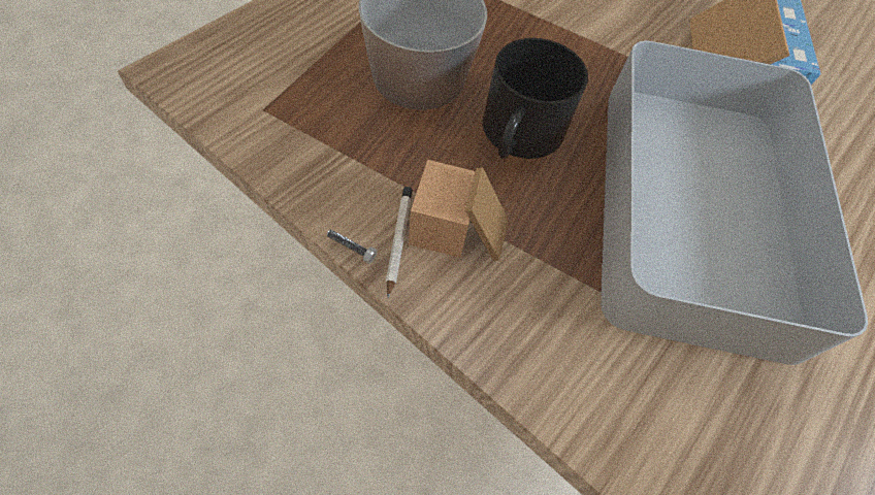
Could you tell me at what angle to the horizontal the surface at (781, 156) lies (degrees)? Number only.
90
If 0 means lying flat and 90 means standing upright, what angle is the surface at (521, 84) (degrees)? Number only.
90
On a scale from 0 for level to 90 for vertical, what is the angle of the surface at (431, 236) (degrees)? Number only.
90
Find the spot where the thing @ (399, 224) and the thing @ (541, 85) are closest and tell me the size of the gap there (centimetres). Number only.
9.1
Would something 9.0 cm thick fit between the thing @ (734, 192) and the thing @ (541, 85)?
Nope
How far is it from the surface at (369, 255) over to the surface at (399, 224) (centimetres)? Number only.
4.6
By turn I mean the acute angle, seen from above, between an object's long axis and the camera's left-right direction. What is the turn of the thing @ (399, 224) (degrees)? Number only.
83
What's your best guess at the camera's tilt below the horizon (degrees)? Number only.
59
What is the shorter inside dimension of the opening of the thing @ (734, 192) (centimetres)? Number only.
18.4
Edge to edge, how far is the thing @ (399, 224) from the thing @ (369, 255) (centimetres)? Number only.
1.2
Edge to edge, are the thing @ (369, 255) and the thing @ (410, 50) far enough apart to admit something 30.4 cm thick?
Nope
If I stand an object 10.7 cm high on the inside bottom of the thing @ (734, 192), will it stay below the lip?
Nope
